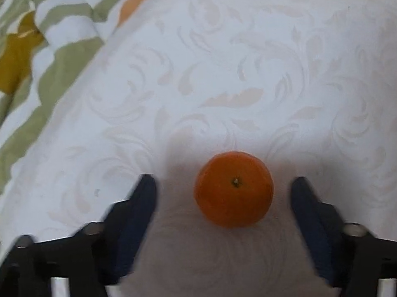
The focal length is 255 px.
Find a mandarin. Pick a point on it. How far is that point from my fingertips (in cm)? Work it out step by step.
Where the fingertips would meet: pixel (224, 181), depth: about 13.1 cm
Mandarin: pixel (233, 189), depth: about 10.1 cm
Ahead = object depth - fingertip depth = 10.1 - 13.1 = -3.0 cm
Right of the fingertips: about 0.4 cm
Down from the fingertips: about -0.4 cm
Total distance = sqrt(ahead^2 + right^2 + down^2) = sqrt((-3.0)^2 + 0.4^2 + (-0.4)^2) = 3.1 cm
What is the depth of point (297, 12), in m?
0.18
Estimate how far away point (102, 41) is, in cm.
38.2
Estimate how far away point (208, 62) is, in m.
0.17
